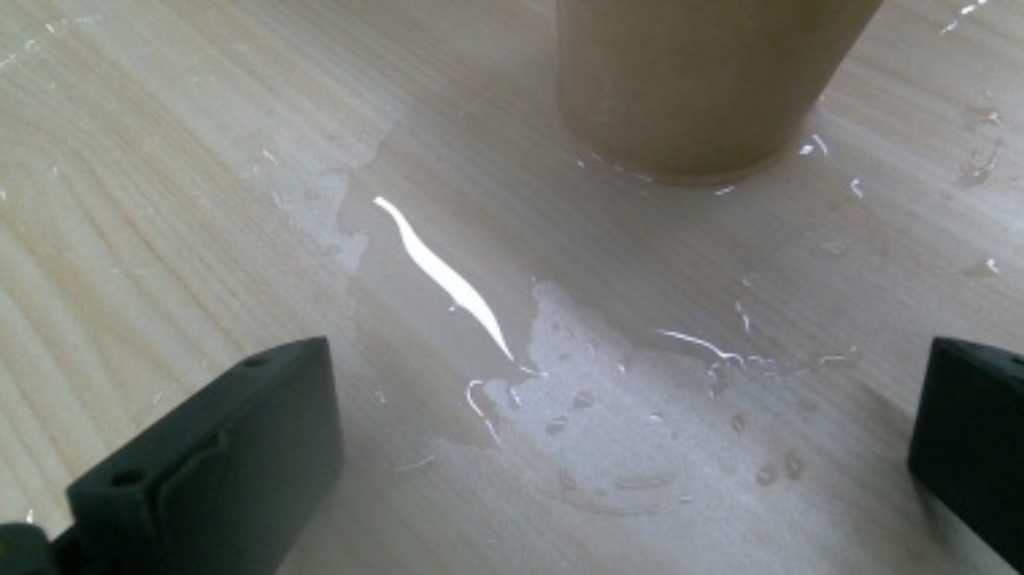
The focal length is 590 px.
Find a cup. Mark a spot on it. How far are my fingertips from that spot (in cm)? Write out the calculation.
Where the fingertips would meet: pixel (618, 357), depth ~ 11.2 cm
Cup: pixel (693, 76), depth ~ 9.5 cm
Forward = object depth - fingertip depth = 9.5 - 11.2 = -1.7 cm
Right of the fingertips ~ 1.1 cm
Down from the fingertips ~ -4.7 cm
Straight-line distance = sqrt(forward**2 + right**2 + down**2) = sqrt((-1.7)**2 + 1.1**2 + (-4.7)**2) = 5.1 cm
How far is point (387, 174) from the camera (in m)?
0.124
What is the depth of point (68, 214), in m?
0.120
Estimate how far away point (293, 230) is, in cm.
11.8
